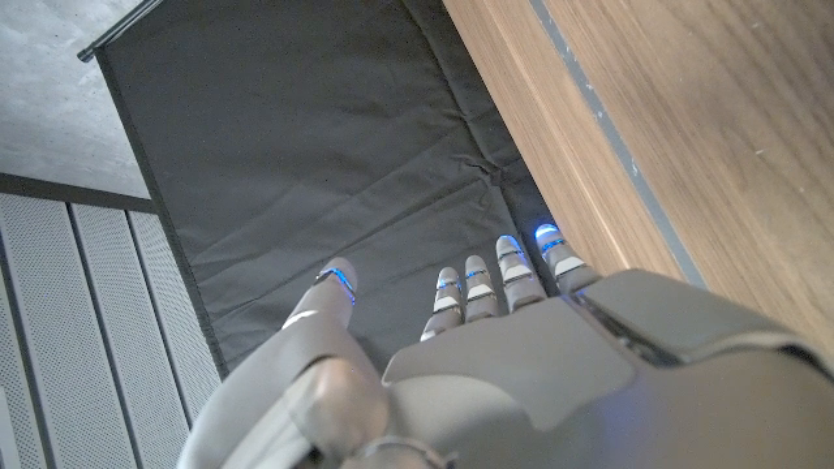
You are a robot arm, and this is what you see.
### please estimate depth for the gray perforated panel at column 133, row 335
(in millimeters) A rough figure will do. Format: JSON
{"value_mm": 1188}

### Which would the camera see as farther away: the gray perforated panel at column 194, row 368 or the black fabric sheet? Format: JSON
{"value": "gray perforated panel"}

